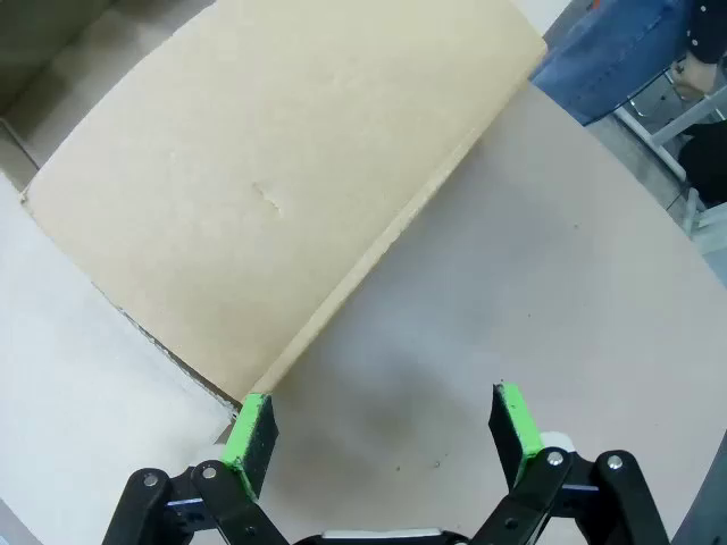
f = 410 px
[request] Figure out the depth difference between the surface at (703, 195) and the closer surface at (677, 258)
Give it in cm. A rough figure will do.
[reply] 95 centimetres
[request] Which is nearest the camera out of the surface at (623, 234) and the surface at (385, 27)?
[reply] the surface at (385, 27)
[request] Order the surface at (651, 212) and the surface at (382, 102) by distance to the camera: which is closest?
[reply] the surface at (382, 102)
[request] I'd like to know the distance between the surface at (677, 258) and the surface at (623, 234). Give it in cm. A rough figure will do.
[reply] 8 centimetres
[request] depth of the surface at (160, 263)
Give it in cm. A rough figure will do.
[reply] 13 centimetres
